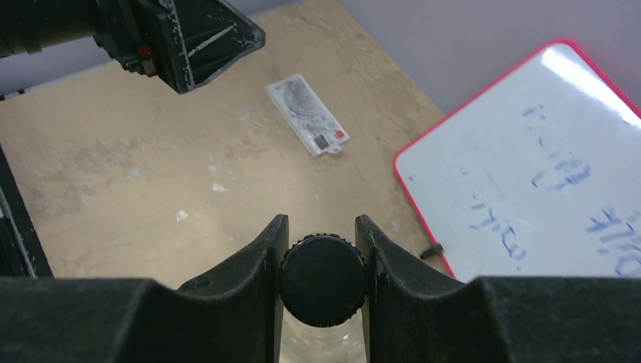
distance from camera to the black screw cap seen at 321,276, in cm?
approx. 10.3 cm

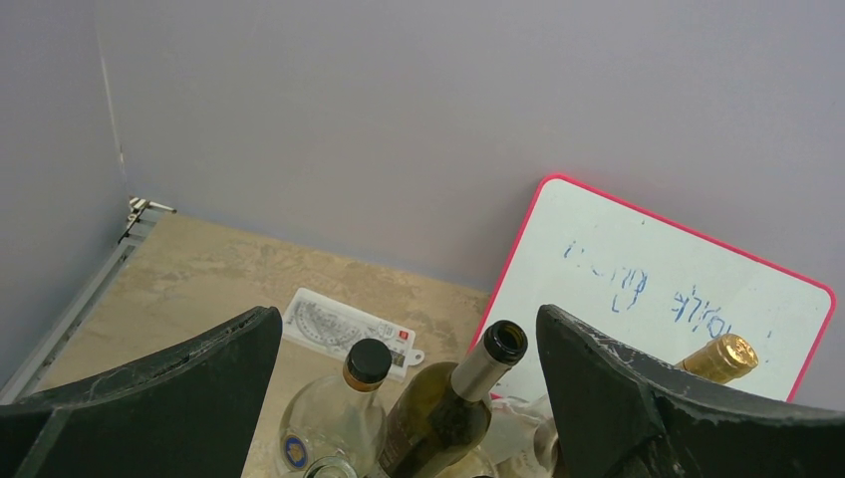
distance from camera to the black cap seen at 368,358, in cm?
approx. 27.4 cm

